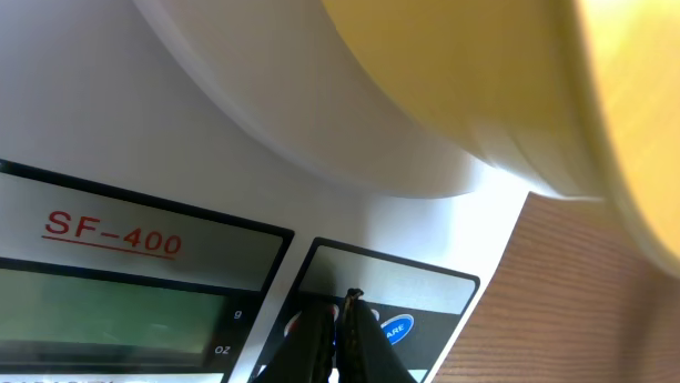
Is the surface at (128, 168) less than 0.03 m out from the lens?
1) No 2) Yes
1)
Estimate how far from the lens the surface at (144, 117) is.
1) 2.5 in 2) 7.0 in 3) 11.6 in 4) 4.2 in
1)
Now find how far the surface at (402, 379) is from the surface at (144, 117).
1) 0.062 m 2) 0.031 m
1)
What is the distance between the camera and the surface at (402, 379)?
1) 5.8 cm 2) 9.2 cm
1)
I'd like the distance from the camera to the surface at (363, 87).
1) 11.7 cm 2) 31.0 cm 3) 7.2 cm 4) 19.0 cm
3)
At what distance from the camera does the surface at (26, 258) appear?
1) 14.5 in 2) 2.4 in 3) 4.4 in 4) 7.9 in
2)
